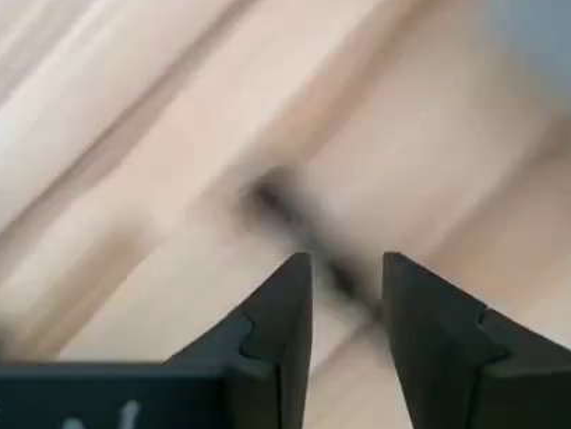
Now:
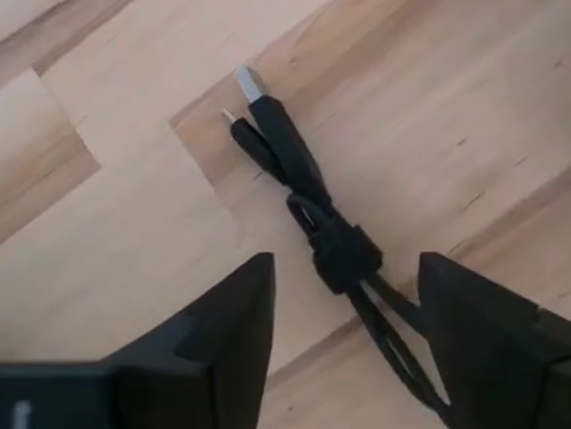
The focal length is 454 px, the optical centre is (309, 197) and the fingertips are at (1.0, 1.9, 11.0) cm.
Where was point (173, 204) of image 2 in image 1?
[206, 268]
